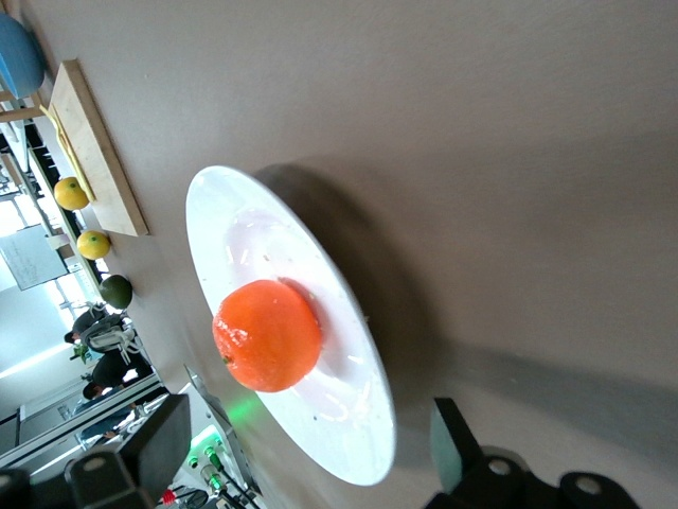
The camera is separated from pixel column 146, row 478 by 12 cm.
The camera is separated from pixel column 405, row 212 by 18 cm.
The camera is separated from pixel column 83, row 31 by 44 cm.
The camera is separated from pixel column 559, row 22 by 10 cm.
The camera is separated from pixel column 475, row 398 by 19 cm.
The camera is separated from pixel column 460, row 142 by 14 cm.
